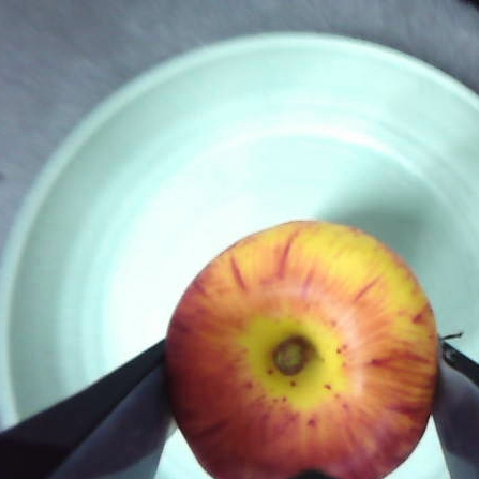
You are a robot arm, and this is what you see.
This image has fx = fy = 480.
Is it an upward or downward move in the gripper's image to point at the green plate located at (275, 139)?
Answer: up
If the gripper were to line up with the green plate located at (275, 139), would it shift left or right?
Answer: left
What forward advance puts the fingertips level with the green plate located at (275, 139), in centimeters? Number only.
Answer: 7.2
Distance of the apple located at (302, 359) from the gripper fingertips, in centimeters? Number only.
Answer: 2.6
